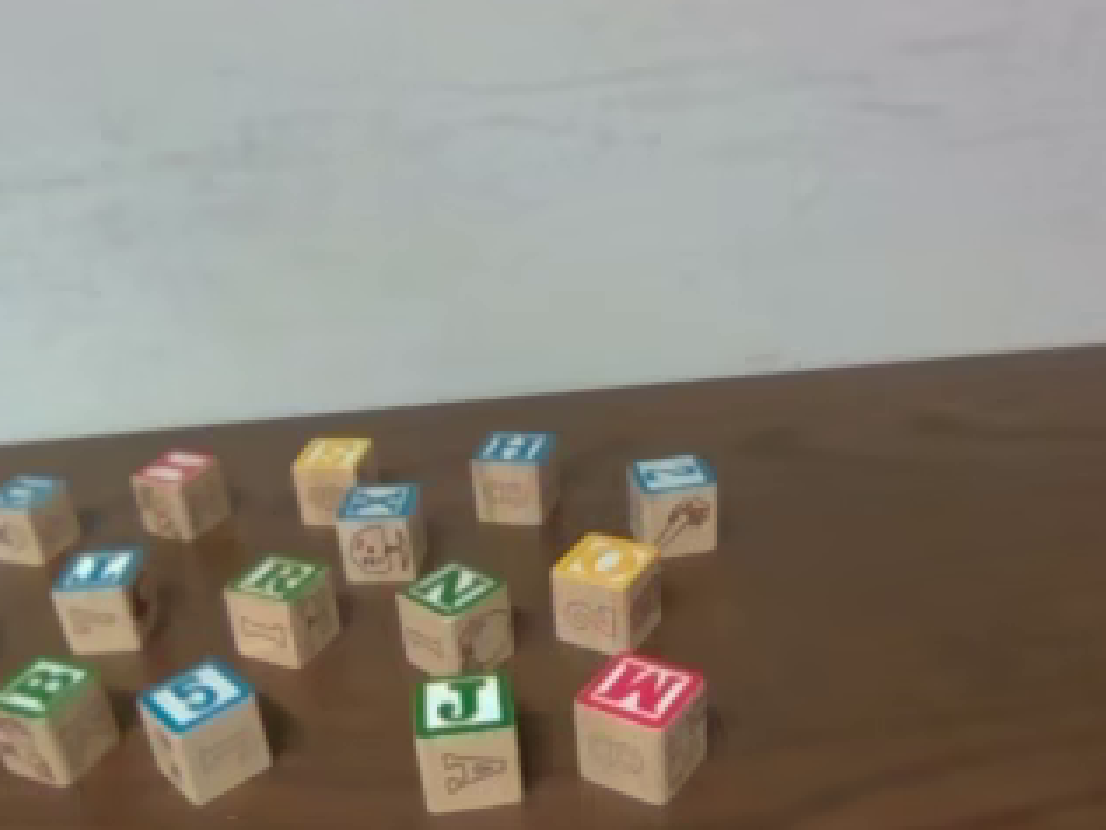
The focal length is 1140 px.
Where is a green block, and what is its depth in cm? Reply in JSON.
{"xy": [463, 705], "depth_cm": 34.0}
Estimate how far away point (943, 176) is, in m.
0.538
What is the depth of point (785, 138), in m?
0.534
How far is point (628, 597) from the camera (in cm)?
39.3
